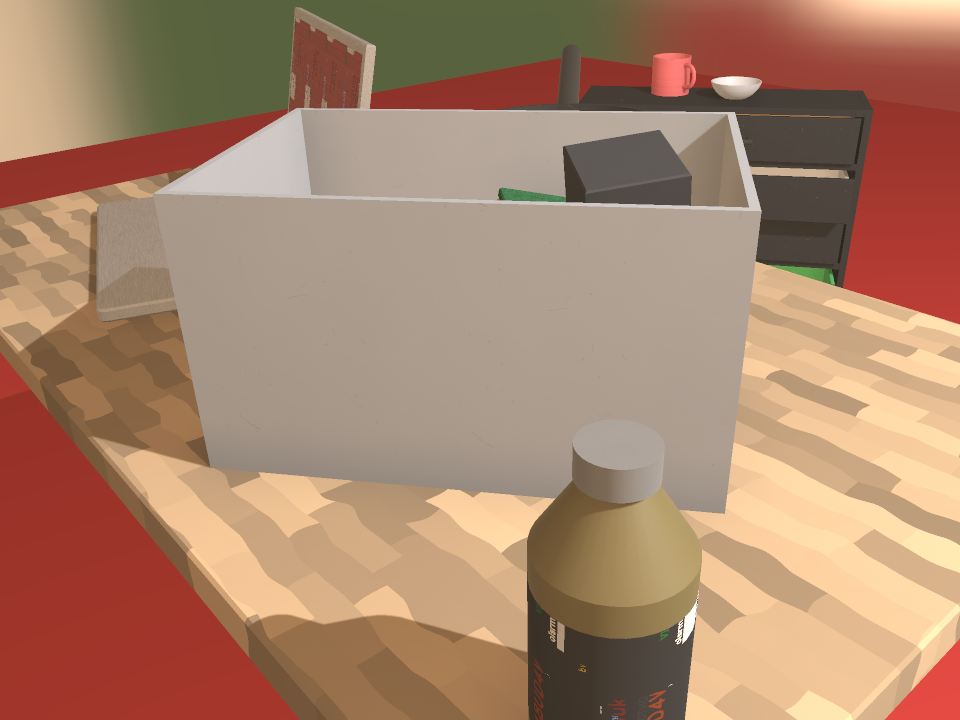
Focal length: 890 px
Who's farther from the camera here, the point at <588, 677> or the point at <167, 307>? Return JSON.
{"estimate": "point at <167, 307>"}
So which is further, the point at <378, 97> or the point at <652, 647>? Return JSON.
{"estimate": "point at <378, 97>"}
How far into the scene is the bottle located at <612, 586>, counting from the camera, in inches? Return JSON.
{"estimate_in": 11}
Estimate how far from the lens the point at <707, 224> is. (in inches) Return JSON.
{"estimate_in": 16}
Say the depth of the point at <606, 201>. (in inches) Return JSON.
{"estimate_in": 17}
